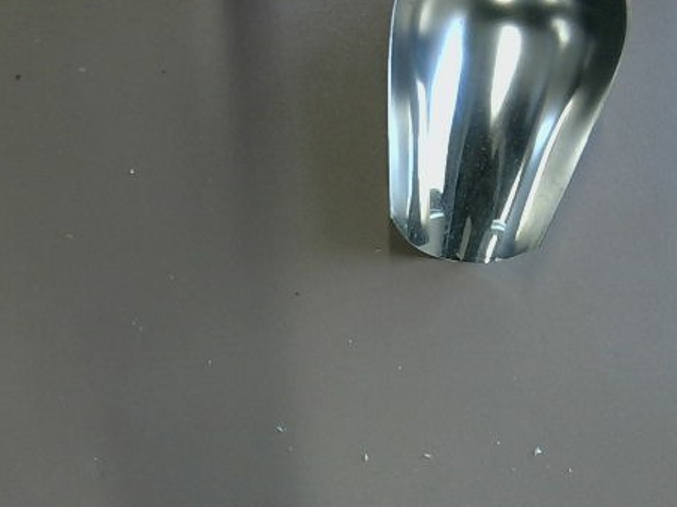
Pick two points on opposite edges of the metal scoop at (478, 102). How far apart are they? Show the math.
True size: about 9.1 cm
Endpoints: (388, 102), (604, 102)
Size in the image = 604 - 388 = 216 px
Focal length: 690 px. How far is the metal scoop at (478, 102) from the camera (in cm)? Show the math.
Depth = focal length * true size / size in the image = 690 * 9.1 / 216 = 29.1 cm
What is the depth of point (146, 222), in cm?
32.7
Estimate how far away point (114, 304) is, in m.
0.328
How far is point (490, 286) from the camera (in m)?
0.324
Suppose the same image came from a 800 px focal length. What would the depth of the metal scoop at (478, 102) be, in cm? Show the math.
Depth = focal length * true size / size in the image = 800 * 9.1 / 216 = 33.7 cm
